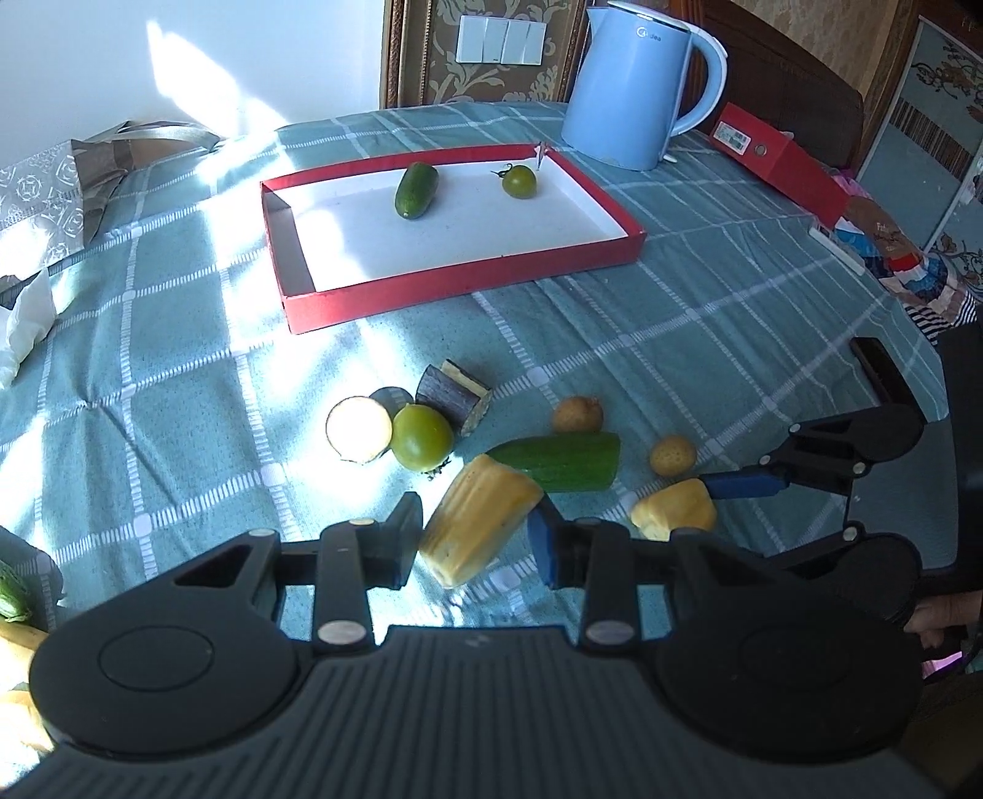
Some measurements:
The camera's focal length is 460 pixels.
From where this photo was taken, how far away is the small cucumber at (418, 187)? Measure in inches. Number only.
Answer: 14.9
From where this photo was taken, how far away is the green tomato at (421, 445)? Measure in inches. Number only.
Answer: 9.3
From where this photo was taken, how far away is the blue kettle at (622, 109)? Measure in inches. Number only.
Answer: 19.5
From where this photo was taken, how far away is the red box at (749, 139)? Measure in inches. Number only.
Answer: 24.3
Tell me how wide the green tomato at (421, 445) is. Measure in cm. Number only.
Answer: 3.3
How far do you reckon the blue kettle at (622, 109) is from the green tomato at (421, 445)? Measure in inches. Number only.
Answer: 20.5
